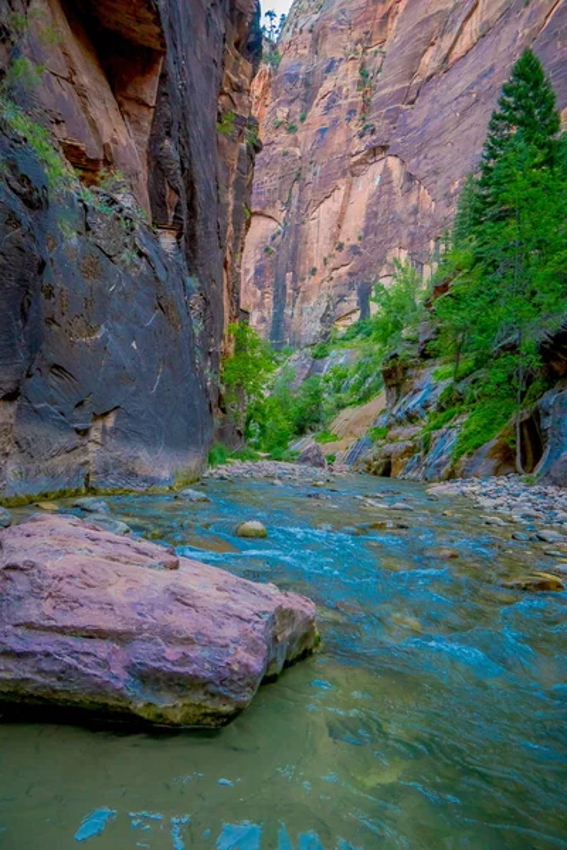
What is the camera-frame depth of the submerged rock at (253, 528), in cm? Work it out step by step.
Edges: (236, 529), (266, 530)
True size parallel to the image plane ≈ 31.0 cm
Size in the image = √((266 - 236)² + (530 - 529)²) = 30 px
Focal length ≈ 470 px
Depth = focal length · true size / size in the image = 470 · 31.0 / 30 = 485.7 cm
